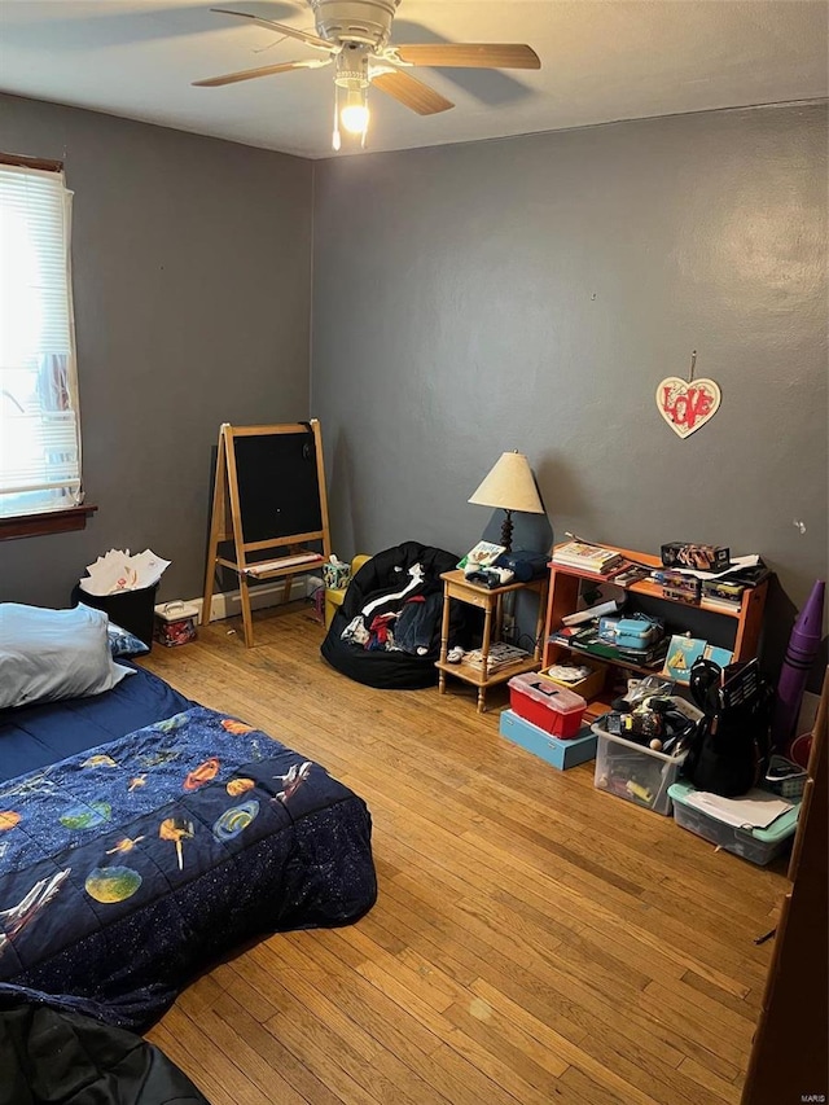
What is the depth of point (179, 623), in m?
4.164
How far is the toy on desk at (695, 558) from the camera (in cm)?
314.3
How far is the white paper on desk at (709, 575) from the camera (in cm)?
307.0
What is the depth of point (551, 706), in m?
3.254
